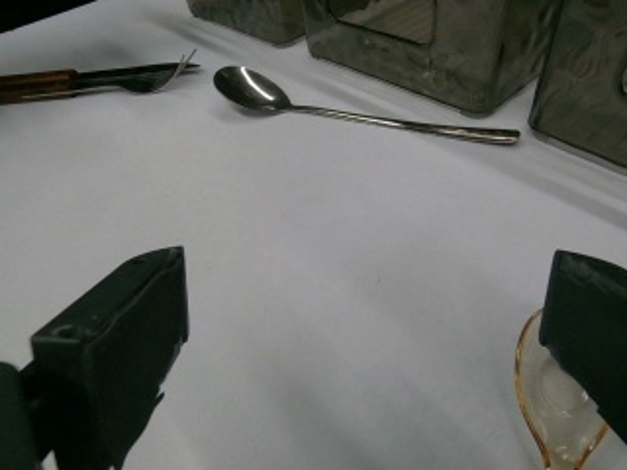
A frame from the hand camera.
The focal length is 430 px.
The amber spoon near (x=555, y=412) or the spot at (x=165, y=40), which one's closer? amber spoon near (x=555, y=412)
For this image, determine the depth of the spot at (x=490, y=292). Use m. 0.156
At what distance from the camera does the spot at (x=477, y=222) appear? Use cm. 18.0
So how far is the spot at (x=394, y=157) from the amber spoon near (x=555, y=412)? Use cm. 13.4
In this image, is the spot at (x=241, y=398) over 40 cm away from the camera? No
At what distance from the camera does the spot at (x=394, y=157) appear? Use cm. 21.7
